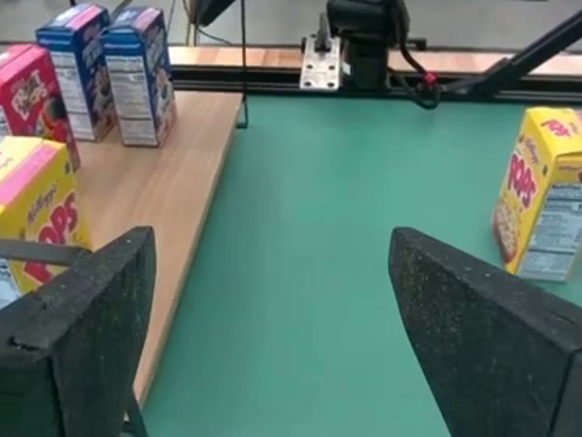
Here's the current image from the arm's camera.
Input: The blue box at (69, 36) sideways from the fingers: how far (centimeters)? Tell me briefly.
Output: Something like 15.8 cm left.
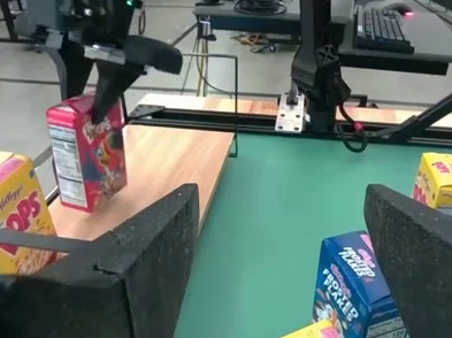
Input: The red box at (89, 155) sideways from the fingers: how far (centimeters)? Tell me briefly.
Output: Something like 19.2 cm left.
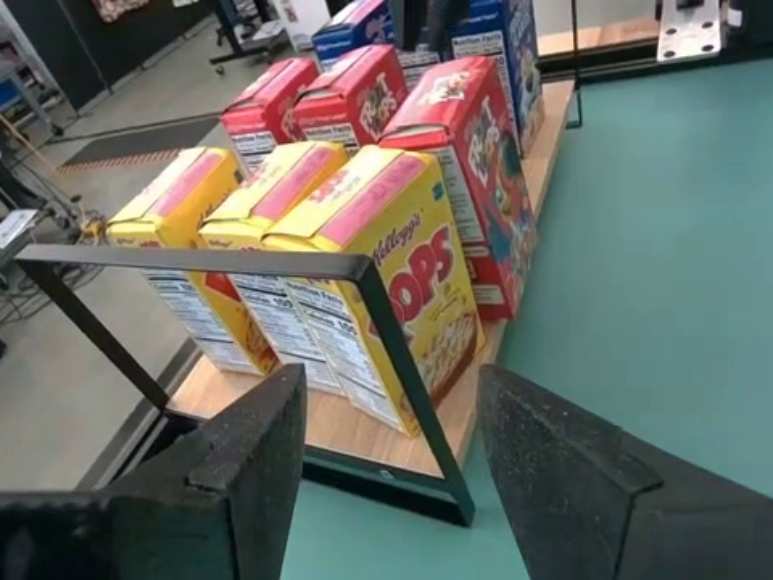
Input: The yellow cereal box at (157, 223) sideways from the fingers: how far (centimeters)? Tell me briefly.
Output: Something like 10.4 cm left.
